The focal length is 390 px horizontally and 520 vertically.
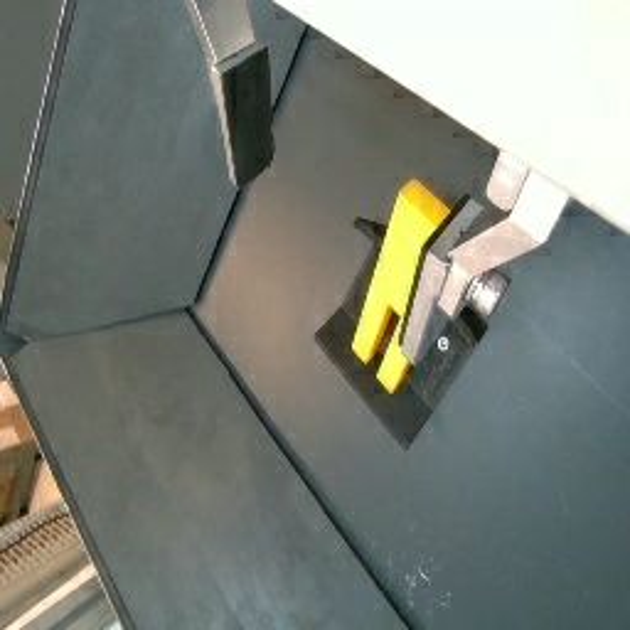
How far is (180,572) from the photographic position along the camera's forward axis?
400mm

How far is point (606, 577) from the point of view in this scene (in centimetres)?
30.7

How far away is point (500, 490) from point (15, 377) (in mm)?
565

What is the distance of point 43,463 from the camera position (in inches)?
81.21

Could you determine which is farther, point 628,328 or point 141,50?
point 141,50

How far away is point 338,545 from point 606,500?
0.800 feet

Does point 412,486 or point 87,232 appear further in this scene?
point 87,232

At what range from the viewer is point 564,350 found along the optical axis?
311 mm

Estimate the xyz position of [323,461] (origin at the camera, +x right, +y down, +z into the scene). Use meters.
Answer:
(0.018, 0.124, 0.432)

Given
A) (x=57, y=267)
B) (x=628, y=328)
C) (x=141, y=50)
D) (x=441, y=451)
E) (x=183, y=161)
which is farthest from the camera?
(x=57, y=267)

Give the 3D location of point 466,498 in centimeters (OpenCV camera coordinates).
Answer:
(14.8, 12.9, 35.7)

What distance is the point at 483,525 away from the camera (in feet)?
1.151

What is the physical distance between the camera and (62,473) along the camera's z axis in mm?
440

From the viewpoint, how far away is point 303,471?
445mm

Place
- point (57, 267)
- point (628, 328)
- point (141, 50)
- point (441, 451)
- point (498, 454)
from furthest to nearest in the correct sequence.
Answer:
point (57, 267)
point (141, 50)
point (441, 451)
point (498, 454)
point (628, 328)

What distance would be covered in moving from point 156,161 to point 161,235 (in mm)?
67

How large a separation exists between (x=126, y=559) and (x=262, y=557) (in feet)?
0.472

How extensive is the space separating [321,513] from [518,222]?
0.379m

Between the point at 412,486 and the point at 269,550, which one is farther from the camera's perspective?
the point at 269,550

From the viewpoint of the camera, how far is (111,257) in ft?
1.550

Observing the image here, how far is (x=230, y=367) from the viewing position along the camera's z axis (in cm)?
49.6

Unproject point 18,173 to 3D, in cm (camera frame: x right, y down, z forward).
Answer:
(-59.1, -21.7, 77.7)

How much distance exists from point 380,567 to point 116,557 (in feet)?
0.920
